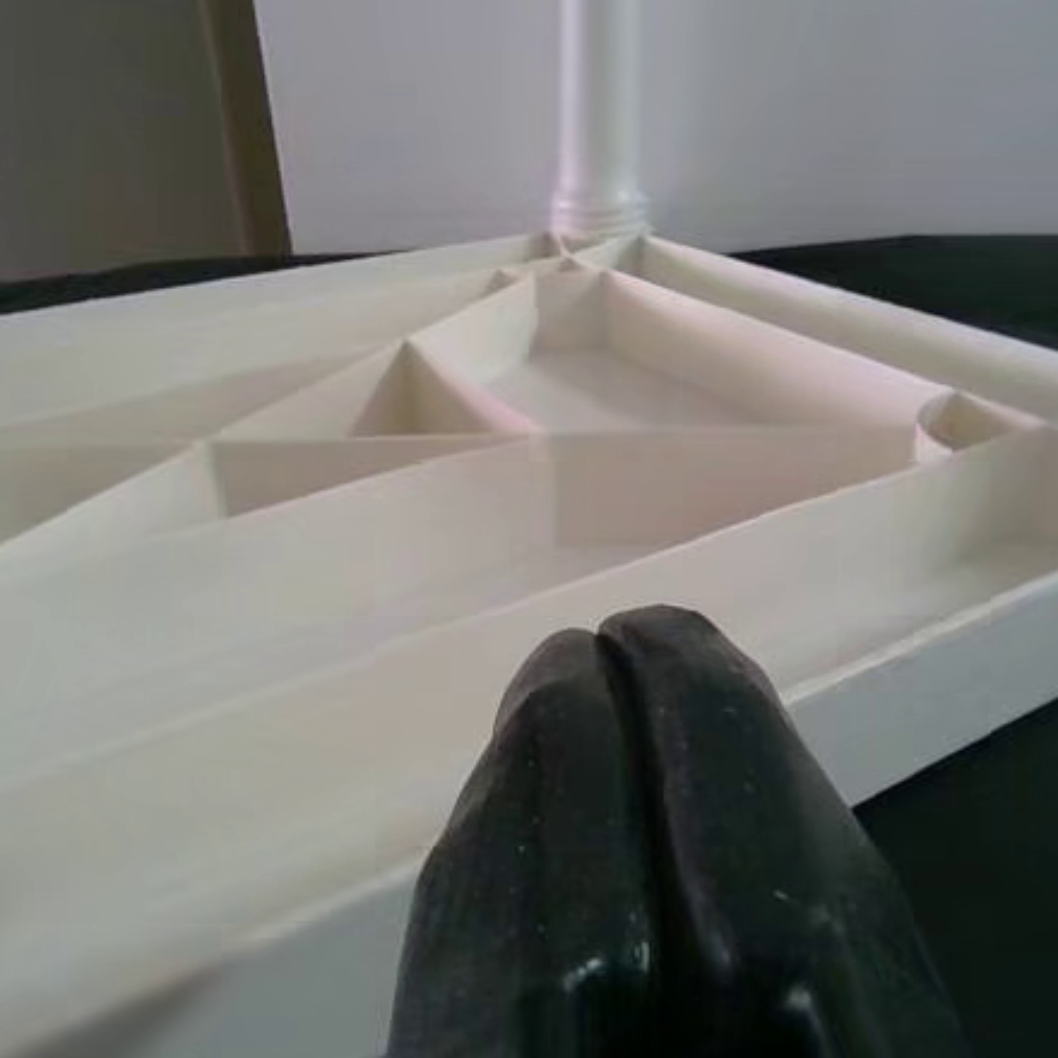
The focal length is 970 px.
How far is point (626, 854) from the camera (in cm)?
6.1
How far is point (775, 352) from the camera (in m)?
0.29
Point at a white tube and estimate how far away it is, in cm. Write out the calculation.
Location: (602, 203)
Endpoints: (561, 119), (638, 119)
Span in the image = 638 - 561 = 77 px
True span ≈ 3.4 cm
Distance = focal length * true span / span in the image = 970 * 3.4 / 77 = 42.8 cm
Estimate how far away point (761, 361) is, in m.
0.30
